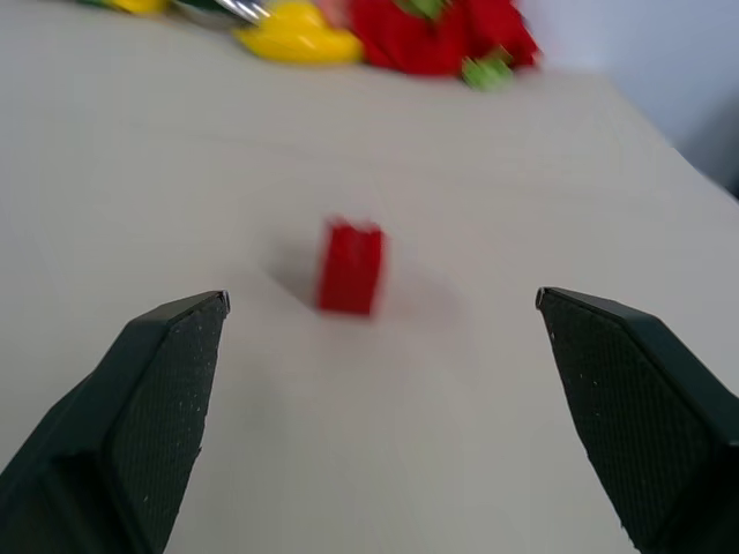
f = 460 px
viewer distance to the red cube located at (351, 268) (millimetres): 209
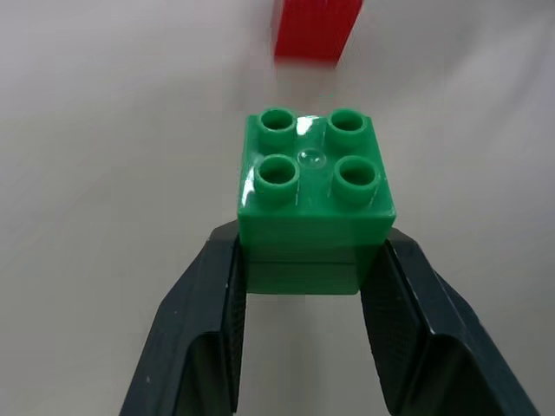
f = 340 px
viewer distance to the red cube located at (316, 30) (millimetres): 161
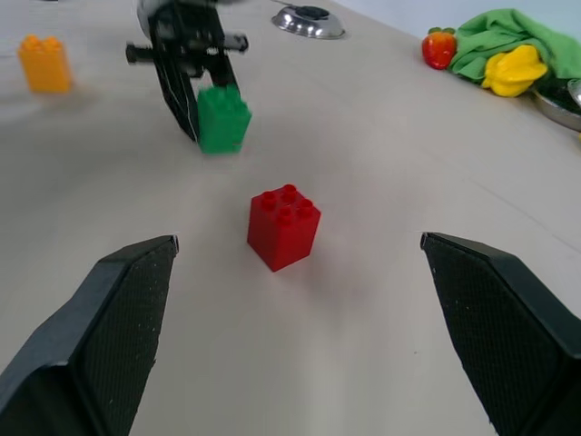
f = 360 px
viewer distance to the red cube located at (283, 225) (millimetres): 207
